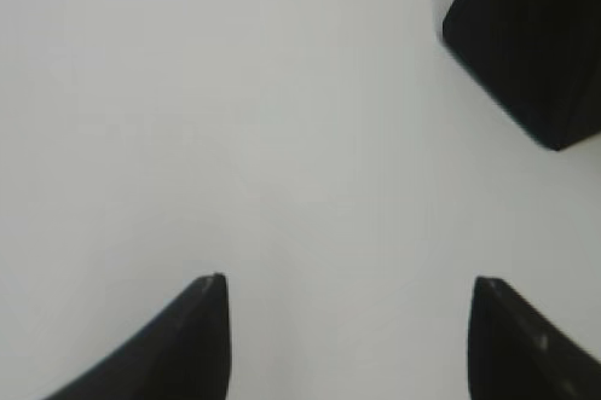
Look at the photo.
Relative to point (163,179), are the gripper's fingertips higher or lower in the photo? Lower
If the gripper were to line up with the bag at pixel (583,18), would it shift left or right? Right
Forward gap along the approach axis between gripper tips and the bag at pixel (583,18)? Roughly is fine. 32 cm
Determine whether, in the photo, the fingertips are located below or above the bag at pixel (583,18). Below
